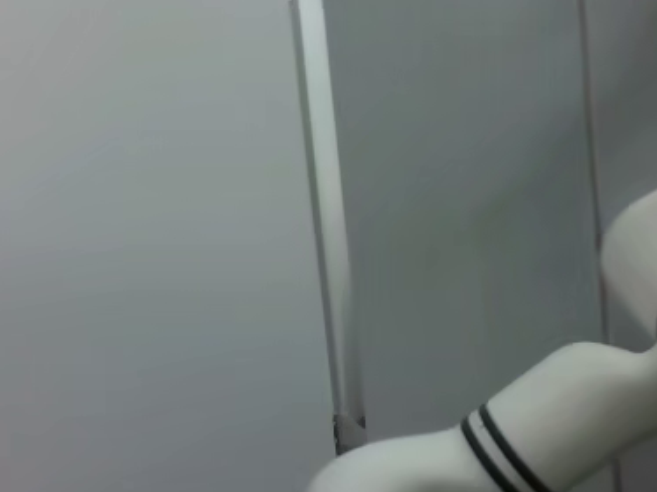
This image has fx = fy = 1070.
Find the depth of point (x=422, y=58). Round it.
approximately 1.5 meters

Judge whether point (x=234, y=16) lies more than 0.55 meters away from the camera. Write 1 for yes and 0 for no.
1

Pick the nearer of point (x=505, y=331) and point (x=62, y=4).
point (x=62, y=4)

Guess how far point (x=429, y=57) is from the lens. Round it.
approximately 1.5 meters

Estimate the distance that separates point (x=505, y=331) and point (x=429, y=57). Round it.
approximately 0.4 meters

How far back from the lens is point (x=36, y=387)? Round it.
approximately 0.9 meters

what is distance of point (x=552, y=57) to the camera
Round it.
approximately 1.4 meters

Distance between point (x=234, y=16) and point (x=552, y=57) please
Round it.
approximately 0.6 meters

